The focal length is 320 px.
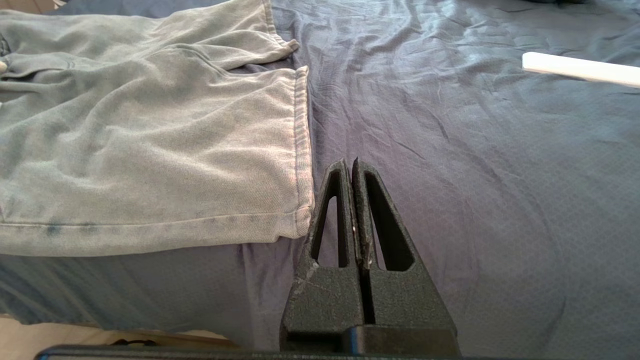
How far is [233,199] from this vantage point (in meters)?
0.30

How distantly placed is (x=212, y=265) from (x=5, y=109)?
1.095ft

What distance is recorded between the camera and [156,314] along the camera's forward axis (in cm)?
28.4

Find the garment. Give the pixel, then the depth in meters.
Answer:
(150, 150), 0.327 meters

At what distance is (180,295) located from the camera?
28.0 cm

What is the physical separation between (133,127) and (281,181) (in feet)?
0.64

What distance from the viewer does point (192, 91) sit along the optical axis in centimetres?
41.0

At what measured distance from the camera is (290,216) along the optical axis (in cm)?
28.7

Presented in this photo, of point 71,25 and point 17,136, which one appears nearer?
point 17,136

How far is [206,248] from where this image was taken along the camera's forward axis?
10.98 inches

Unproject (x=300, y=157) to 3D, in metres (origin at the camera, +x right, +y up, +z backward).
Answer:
(-0.022, 0.023, -0.323)

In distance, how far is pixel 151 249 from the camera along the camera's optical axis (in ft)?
0.90

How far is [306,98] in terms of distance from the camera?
386 mm

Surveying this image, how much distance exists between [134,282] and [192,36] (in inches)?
16.61

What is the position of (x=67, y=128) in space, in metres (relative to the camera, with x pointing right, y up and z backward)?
(-0.292, 0.059, -0.364)

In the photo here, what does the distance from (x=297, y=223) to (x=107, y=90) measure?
0.31m

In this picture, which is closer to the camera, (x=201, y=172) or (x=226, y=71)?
(x=201, y=172)

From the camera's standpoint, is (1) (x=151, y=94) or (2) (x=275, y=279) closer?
(2) (x=275, y=279)
